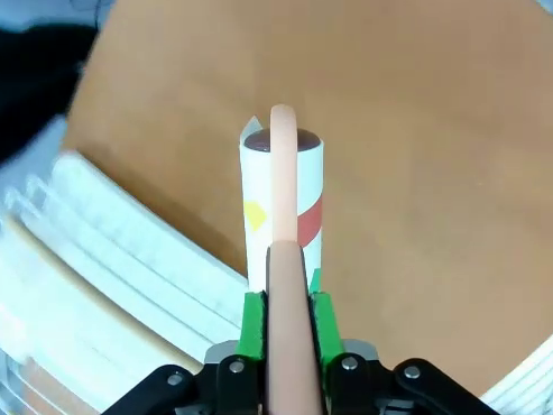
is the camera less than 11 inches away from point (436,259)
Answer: No
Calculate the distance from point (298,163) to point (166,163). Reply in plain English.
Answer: The actual distance between point (298,163) and point (166,163) is close to 10.8 inches.
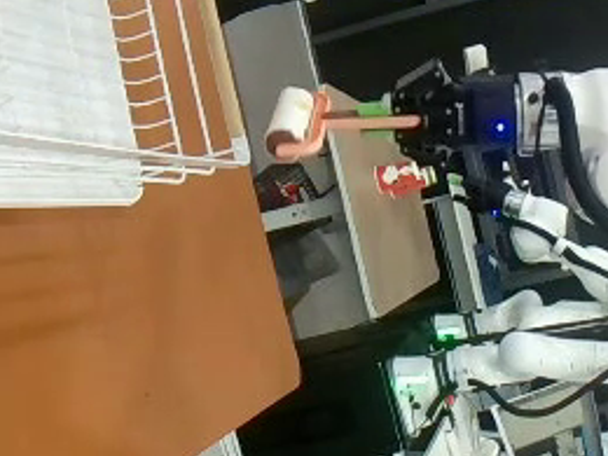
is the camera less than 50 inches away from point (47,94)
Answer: Yes
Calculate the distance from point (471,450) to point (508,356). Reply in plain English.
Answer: The actual distance between point (471,450) and point (508,356) is close to 18.5 inches.
